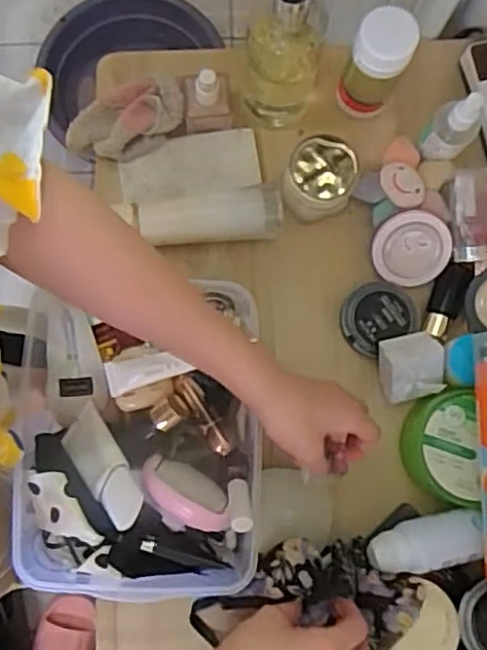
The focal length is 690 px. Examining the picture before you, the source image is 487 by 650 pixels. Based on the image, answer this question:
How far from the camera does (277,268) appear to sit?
26.84 inches

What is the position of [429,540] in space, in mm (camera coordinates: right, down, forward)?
(155, 180, 593)

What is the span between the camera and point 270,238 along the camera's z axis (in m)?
0.675

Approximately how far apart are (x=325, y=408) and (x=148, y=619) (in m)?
0.269

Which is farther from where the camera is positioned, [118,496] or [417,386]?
[417,386]

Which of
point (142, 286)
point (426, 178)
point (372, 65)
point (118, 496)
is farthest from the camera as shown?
point (426, 178)

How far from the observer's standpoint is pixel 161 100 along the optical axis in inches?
26.27

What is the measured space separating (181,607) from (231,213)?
14.26 inches

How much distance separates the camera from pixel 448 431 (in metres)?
0.614

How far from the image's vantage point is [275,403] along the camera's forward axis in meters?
0.502

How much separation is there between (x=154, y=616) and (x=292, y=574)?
0.478 feet

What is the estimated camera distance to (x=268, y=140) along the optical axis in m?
0.710

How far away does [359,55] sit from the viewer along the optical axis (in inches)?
24.44

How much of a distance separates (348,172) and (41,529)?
1.342 ft

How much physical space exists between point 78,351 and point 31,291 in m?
0.092

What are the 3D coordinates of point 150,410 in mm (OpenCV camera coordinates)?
(-79, 73, 581)

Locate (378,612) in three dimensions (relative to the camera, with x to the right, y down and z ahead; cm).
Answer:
(10.6, 22.6, 55.5)

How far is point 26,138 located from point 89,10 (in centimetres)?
128.5

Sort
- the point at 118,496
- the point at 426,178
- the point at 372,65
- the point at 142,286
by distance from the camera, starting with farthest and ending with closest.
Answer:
the point at 426,178 → the point at 372,65 → the point at 118,496 → the point at 142,286

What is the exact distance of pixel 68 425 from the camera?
614 mm

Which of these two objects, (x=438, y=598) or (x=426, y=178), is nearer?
(x=438, y=598)

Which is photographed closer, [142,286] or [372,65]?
[142,286]

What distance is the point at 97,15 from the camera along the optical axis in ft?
4.831
